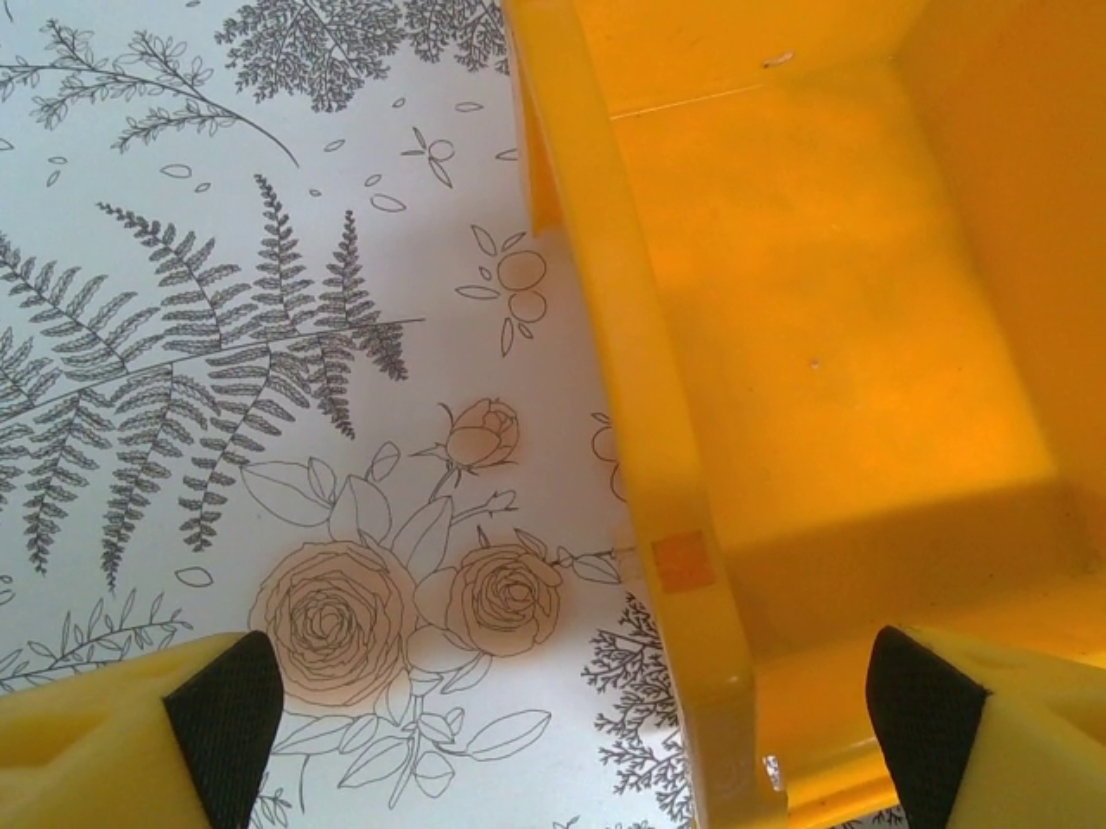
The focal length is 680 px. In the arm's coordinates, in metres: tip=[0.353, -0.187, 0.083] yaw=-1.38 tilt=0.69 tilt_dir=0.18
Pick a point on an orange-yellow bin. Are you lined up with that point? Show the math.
Orange-yellow bin: pixel (631, 346)
Where the gripper would land if lowered straight down: (567, 628)
Gap right in the image ≈ 0.009 m
Gap up in the image ≈ 0.042 m
Image right, in the arm's axes = (cos(yaw), sin(yaw)) = (cos(-1.38), sin(-1.38)) = (0.190, -0.982)
Image up, in the arm's axes = (-sin(yaw), cos(yaw)) = (0.982, 0.190)
Move = gap right × image right + gap up × image up = 0.009 × (0.190, -0.982) + 0.042 × (0.982, 0.190) = (0.043, -0.001) m
Goal = tip + move = (0.353, -0.187) + (0.043, -0.001) = (0.396, -0.188) m
Distance to move = √(0.043² + (-0.001)²) = 0.043 m
Lined up (within 0.02 m)? 0.043 ≥ 0.02, so no
